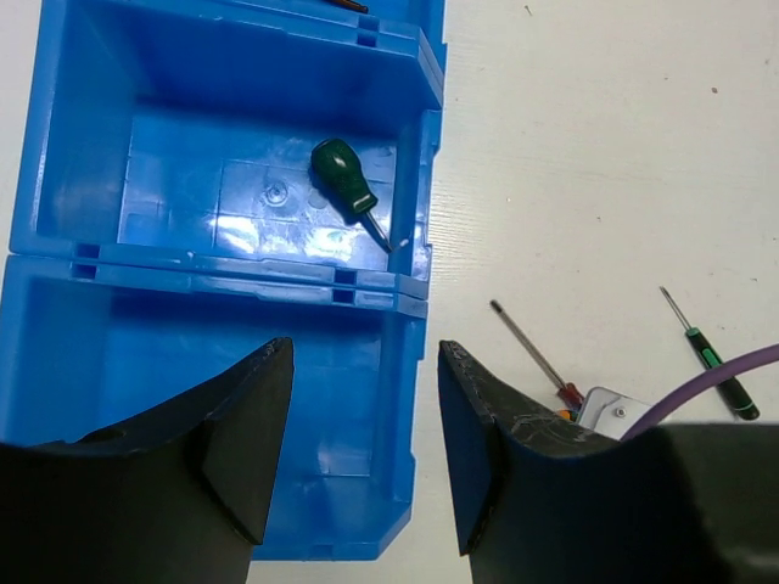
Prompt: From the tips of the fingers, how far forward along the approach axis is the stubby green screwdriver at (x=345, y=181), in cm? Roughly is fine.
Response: 21 cm

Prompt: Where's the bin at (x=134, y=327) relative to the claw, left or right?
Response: Left

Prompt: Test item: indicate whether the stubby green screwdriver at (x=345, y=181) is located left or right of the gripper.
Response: Left

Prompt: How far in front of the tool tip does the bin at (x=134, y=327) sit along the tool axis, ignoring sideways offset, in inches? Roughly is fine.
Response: 5 in

